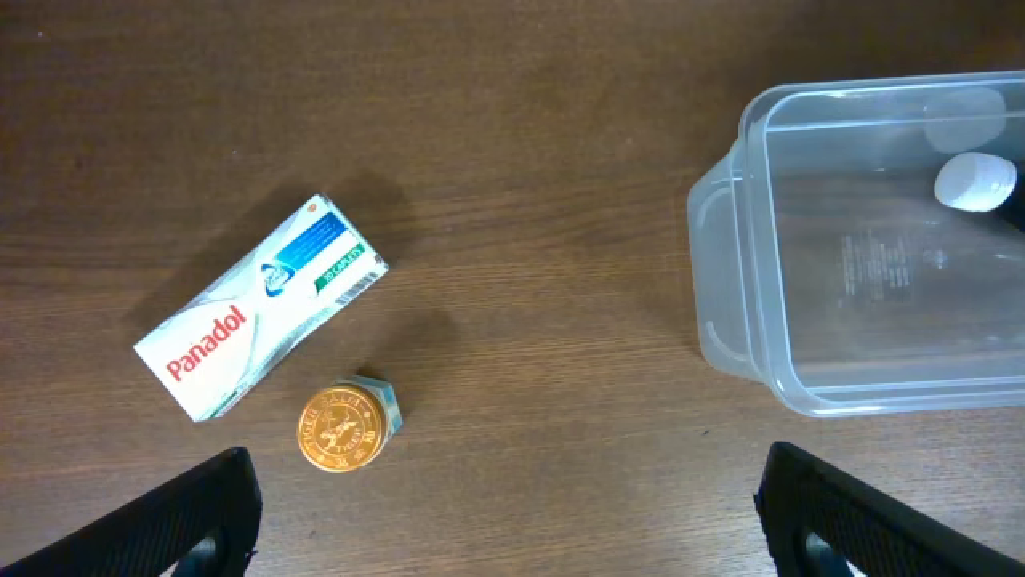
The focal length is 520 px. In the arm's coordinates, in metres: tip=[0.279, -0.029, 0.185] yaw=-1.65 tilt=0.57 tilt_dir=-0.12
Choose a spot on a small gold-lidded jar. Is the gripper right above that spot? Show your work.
Small gold-lidded jar: pixel (349, 422)
Where the gripper would land: (502, 389)
Gap right in the image ≈ -0.069 m
Gap up in the image ≈ -0.011 m
Image right, in the arm's axes = (cos(yaw), sin(yaw)) = (cos(-1.65), sin(-1.65)) = (-0.079, -0.997)
Image up, in the arm's axes = (-sin(yaw), cos(yaw)) = (0.997, -0.079)
Move = gap right × image right + gap up × image up = -0.069 × (-0.079, -0.997) + (-0.011) × (0.997, -0.079) = (-0.006, 0.070) m
Target = tip + move = (0.279, -0.029) + (-0.006, 0.070) = (0.273, 0.041) m
Distance to move = √((-0.006)² + 0.070²) = 0.070 m
Lined up (within 0.02 m)? 0.070 ≥ 0.02, so no
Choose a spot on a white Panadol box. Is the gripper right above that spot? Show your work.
White Panadol box: pixel (215, 347)
Where the gripper would land: (502, 389)
Gap right in the image ≈ -0.142 m
Gap up in the image ≈ 0.023 m
Image right, in the arm's axes = (cos(yaw), sin(yaw)) = (cos(-1.65), sin(-1.65)) = (-0.079, -0.997)
Image up, in the arm's axes = (-sin(yaw), cos(yaw)) = (0.997, -0.079)
Move = gap right × image right + gap up × image up = -0.142 × (-0.079, -0.997) + 0.023 × (0.997, -0.079) = (0.034, 0.140) m
Target = tip + move = (0.279, -0.029) + (0.034, 0.140) = (0.313, 0.111) m
Distance to move = √(0.034² + 0.140²) = 0.144 m
Lined up (within 0.02 m)? 0.144 ≥ 0.02, so no
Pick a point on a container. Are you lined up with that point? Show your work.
Container: pixel (859, 281)
Where the gripper would land: (502, 389)
Gap right in the image ≈ 0.210 m
Gap up in the image ≈ 0.064 m
Image right, in the arm's axes = (cos(yaw), sin(yaw)) = (cos(-1.65), sin(-1.65)) = (-0.079, -0.997)
Image up, in the arm's axes = (-sin(yaw), cos(yaw)) = (0.997, -0.079)
Move = gap right × image right + gap up × image up = 0.210 × (-0.079, -0.997) + 0.064 × (0.997, -0.079) = (0.047, -0.214) m
Target = tip + move = (0.279, -0.029) + (0.047, -0.214) = (0.326, -0.243) m
Distance to move = √(0.047² + (-0.214)²) = 0.219 m
Lined up (within 0.02 m)? 0.219 ≥ 0.02, so no
